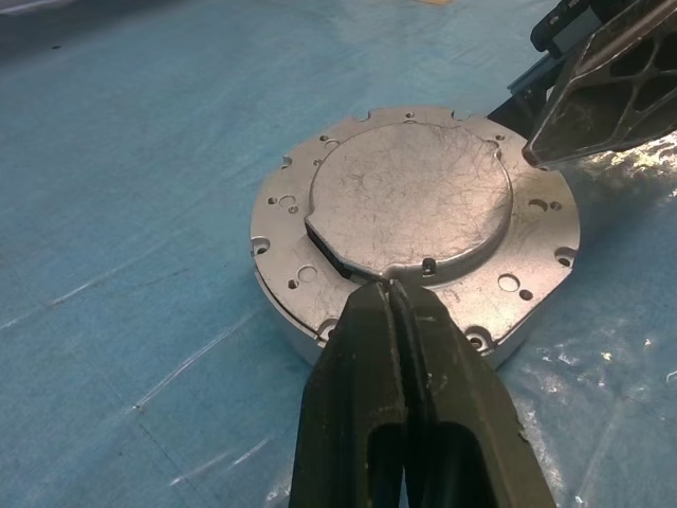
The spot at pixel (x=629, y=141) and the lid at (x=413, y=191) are 5.6 centimetres apart.
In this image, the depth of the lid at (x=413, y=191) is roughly 11.7 centimetres.
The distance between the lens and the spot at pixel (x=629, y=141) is 10.4 centimetres.
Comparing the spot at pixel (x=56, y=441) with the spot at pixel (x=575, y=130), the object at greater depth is the spot at pixel (x=56, y=441).
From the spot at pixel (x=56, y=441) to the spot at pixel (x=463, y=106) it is 22.9 centimetres.
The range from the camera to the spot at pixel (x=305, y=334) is 10.5 centimetres.
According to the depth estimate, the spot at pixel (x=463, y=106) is 22.4 centimetres from the camera.
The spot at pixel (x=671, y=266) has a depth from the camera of 14.5 centimetres.
